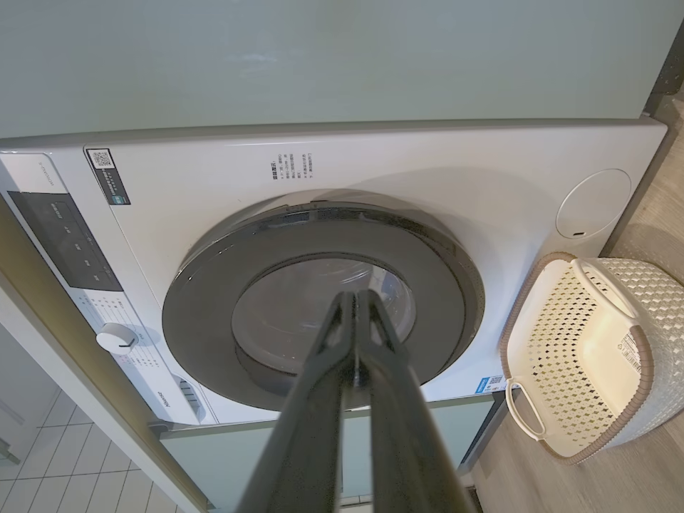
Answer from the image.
In the actual world, the spot at pixel <102, 194> is how far from the spot at pixel <1, 230> (millimetres)?

approx 148 mm

Straight-line distance, the spot at pixel <216, 191> to the spot at pixel <437, 95> (millimetres)?

Close to 251 mm.

How far is it from the spot at pixel <120, 241> over to the spot at pixel <61, 67> (millimetres)?

Straight line: 183 mm.

What's the range from the camera to the spot at pixel <437, 95> (millimetres)?

It's about 342 mm away.

Please tell me the depth of the spot at pixel <102, 194> as seen from the camera. I need it in millimetres.

Close to 363 mm.

Less than 200 mm from the camera: is that where the spot at pixel <1, 230> is? (yes/no)

no

